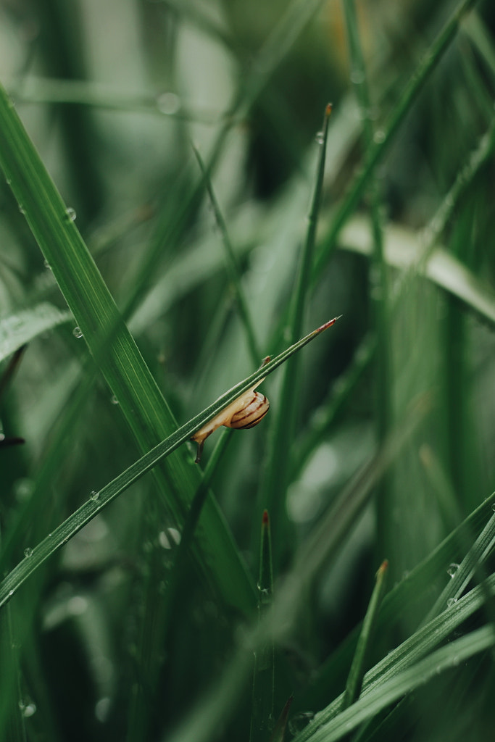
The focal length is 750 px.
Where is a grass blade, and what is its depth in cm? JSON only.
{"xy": [289, 374], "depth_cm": 13.9}
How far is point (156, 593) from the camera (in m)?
0.138
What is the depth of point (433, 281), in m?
0.172
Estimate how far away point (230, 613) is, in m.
0.141
